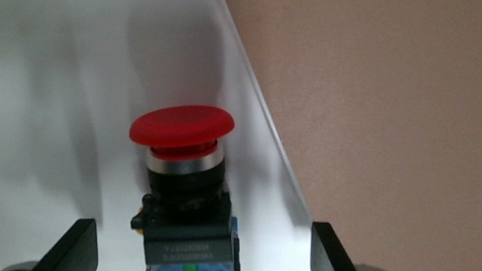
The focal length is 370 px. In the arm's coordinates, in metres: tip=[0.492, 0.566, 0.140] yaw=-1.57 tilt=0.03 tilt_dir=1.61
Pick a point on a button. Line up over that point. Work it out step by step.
Button: at (183, 200)
Where the gripper would land: (207, 230)
Error right in the picture ~ -0.006 m
Error up in the picture ~ 0.027 m
Picture right, in the arm's axes = (cos(yaw), sin(yaw)) = (cos(-1.57), sin(-1.57)) = (0.001, -1.000)
Picture up, in the arm's axes = (-sin(yaw), cos(yaw)) = (1.000, 0.001)
Move = error right * picture right + error up * picture up = -0.006 * (0.001, -1.000) + 0.027 * (1.000, 0.001) = (0.027, 0.006) m
New position = tip + move = (0.492, 0.566) + (0.027, 0.006) = (0.519, 0.572) m
Length of the move = sqrt(0.027**2 + 0.006**2) = 0.028 m
Lined up before the move (within 0.02 m)? 0.028 >= 0.02, so no
